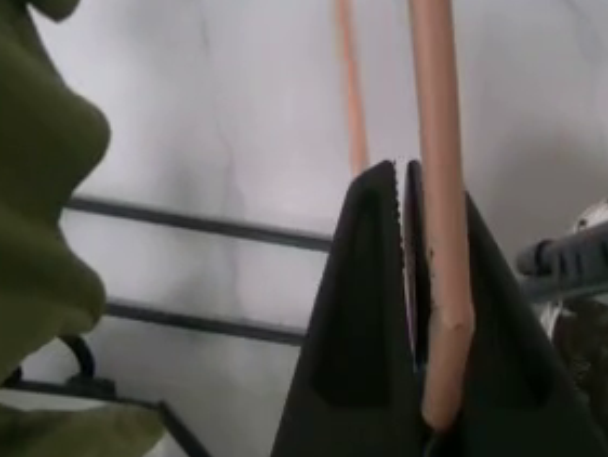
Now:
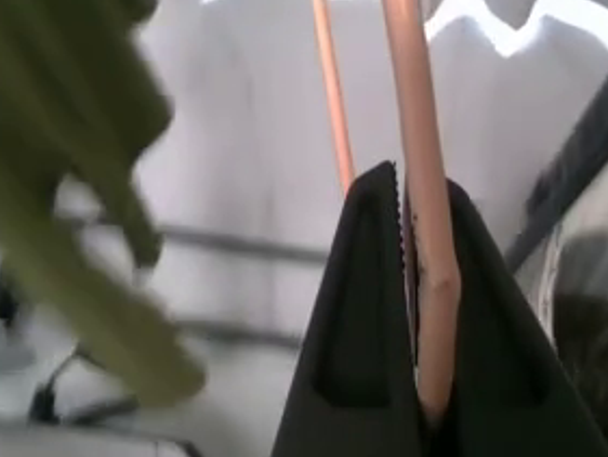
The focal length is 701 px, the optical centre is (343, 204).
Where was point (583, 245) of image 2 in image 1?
hidden
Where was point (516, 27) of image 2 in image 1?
out of view
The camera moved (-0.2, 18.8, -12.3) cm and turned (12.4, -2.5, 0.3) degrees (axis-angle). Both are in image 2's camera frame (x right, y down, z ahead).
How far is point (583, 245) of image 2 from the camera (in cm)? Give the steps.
Match in image 1: hidden, so can't triangulate
Estimated depth ≈ 90.5 cm
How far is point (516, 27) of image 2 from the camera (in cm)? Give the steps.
Match in image 1: out of view, so can't triangulate
Estimated depth ≈ 131.2 cm
